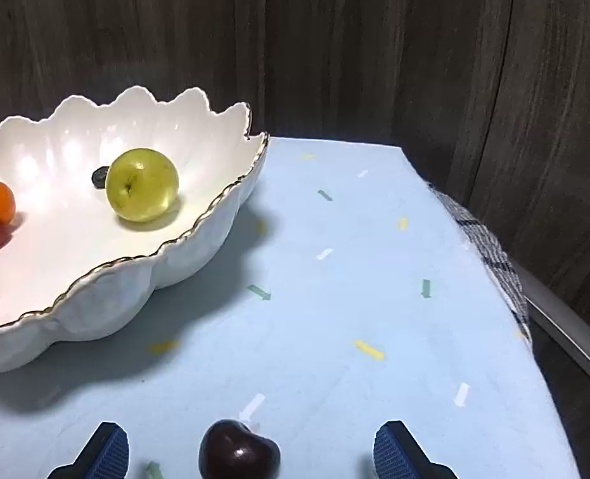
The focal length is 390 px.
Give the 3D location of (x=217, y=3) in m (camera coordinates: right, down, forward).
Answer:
(-0.097, -0.351, 0.488)

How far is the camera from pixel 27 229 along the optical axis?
0.796ft

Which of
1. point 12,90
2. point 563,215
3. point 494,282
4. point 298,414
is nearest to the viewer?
point 298,414

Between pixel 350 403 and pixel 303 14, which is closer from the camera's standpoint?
pixel 350 403

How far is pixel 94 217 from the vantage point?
0.25 m

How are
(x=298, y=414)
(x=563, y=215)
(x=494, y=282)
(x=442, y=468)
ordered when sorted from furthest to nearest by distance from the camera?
(x=563, y=215) → (x=494, y=282) → (x=298, y=414) → (x=442, y=468)

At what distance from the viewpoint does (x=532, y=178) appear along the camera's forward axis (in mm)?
294

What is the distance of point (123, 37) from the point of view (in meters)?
0.44

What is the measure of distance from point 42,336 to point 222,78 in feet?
1.72

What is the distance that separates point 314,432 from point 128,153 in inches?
7.65

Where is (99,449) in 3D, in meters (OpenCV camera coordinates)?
(-0.052, 0.054, 0.083)

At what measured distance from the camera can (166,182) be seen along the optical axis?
22.9 centimetres

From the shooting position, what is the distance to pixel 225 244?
242mm

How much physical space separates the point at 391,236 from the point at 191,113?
0.17 meters

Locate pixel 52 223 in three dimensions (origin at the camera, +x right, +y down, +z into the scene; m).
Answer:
(-0.176, -0.019, 0.249)

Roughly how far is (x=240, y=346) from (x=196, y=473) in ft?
0.21

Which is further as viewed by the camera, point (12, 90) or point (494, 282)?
point (12, 90)

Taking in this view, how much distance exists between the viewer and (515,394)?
6.12 inches

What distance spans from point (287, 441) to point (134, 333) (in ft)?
0.31

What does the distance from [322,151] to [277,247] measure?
15.7 centimetres

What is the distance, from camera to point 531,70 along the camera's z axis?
260mm

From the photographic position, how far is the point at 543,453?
0.422 ft

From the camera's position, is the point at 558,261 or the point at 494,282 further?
the point at 558,261
